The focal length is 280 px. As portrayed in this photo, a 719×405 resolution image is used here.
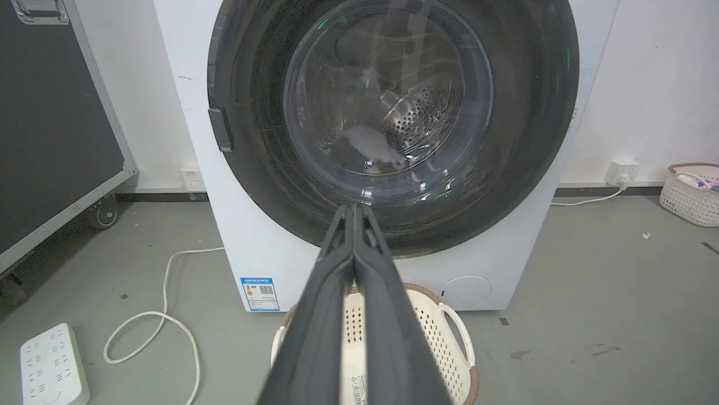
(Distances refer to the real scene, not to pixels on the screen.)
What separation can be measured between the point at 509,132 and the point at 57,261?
51.56 inches

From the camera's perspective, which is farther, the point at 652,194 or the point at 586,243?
the point at 652,194

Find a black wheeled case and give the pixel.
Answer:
(51, 124)

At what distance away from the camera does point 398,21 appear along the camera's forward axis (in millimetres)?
356

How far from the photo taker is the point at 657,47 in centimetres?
80.4

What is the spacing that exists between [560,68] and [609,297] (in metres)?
0.675

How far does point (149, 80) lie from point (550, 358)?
1.369m

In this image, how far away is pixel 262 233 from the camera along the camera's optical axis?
0.514m

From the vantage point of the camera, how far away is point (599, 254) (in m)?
0.811

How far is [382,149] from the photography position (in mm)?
468

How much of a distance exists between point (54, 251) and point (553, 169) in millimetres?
1444

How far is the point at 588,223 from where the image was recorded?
0.939 metres

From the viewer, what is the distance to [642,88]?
34.21 inches

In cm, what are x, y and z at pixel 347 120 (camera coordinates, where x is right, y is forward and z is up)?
(-1.7, 44.6, 12.3)

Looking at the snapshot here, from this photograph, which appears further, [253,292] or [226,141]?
[253,292]

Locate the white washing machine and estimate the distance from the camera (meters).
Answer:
(253,248), 0.534 meters

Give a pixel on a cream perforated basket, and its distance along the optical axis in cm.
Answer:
(449, 337), 47.1 cm

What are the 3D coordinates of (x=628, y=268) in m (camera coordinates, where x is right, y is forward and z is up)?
(0.778, 0.754, -0.209)

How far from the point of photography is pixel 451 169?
443mm
